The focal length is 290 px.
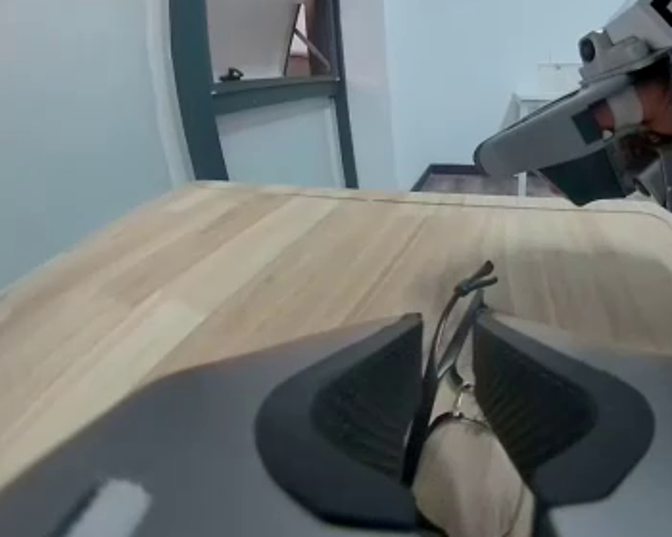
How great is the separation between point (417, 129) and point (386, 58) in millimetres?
854

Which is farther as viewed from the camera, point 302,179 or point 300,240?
point 302,179

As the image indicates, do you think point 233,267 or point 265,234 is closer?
point 233,267

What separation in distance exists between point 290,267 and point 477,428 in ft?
0.636

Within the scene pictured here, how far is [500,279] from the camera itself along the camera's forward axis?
0.196 m

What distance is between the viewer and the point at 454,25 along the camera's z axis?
1618mm

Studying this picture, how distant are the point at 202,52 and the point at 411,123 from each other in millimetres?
1496

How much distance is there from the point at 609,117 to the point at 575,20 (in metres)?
2.549

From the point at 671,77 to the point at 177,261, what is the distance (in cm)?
42.6

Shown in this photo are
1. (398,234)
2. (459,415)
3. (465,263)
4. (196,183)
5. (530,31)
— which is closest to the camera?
(459,415)

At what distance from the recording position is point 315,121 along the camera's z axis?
1434mm

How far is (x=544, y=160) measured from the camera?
0.407ft

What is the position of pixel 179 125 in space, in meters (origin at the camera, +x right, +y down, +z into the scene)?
(-0.513, -0.399, 0.841)

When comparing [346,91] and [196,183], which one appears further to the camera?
[346,91]

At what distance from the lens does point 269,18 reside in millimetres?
1120

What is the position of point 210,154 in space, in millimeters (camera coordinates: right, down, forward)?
(-413, -331, 894)

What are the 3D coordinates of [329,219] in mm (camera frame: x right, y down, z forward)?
(-9, -55, 339)

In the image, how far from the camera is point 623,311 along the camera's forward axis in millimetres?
132

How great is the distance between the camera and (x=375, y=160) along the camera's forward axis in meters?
1.629

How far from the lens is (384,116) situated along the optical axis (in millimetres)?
1437

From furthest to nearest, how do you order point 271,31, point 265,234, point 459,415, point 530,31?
point 530,31 → point 271,31 → point 265,234 → point 459,415

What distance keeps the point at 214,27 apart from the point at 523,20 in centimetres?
216.0

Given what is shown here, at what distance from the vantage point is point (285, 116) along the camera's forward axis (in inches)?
48.42
